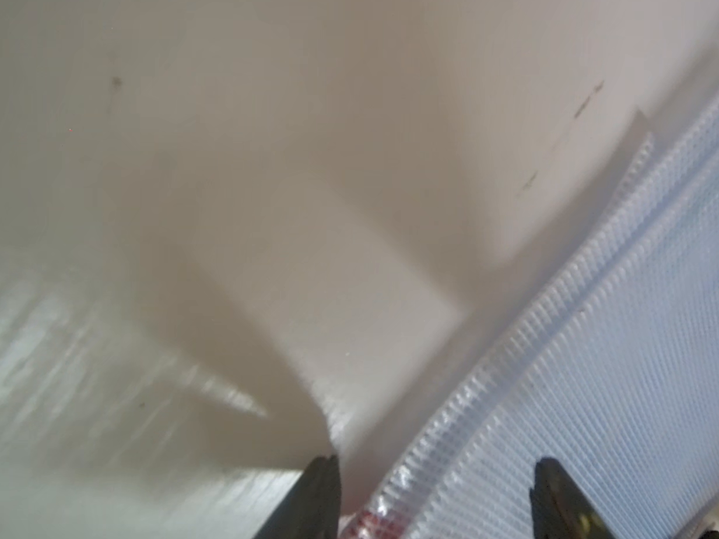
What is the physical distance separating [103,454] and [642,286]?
0.15 metres

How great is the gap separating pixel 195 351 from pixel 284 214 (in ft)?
0.10

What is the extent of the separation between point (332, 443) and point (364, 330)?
30 millimetres

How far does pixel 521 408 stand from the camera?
11.8 cm

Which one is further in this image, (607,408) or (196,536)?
(607,408)

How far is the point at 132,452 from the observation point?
88 millimetres

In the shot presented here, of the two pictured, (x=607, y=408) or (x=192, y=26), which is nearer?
(x=192, y=26)

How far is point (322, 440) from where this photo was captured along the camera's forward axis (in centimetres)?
10.2

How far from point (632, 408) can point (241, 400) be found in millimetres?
144

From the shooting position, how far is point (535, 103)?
0.08m

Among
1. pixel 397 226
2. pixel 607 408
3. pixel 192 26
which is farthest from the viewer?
pixel 607 408

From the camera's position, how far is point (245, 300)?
0.08m

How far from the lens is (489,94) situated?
0.08 m

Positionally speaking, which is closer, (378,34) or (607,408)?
(378,34)

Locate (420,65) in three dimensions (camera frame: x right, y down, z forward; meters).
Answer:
(0.012, -0.037, 0.074)

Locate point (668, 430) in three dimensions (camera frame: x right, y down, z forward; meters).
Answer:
(0.143, 0.071, 0.159)

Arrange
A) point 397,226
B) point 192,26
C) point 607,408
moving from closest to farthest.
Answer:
point 192,26
point 397,226
point 607,408

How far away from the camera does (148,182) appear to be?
0.232 feet

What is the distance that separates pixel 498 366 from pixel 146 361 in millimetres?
85

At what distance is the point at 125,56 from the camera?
0.209 ft

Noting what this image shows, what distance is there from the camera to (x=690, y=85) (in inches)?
3.72

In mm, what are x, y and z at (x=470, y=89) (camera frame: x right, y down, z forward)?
(24, -35, 78)

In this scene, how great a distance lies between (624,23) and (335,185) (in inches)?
3.10
